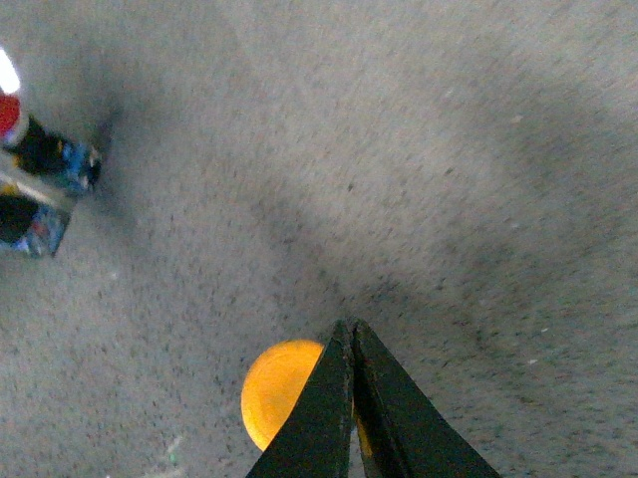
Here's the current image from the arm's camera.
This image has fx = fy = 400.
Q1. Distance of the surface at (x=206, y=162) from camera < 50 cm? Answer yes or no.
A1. yes

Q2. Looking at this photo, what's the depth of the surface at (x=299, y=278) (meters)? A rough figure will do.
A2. Somewhere near 0.22 m.

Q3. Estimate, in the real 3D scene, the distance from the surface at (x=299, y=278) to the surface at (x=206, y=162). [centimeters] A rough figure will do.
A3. Estimated: 11 cm.

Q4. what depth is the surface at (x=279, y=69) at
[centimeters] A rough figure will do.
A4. It's roughly 29 cm from the lens.

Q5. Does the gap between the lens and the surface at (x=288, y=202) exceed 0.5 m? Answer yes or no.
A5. no

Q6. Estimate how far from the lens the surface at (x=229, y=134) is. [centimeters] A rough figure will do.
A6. Approximately 28 cm.

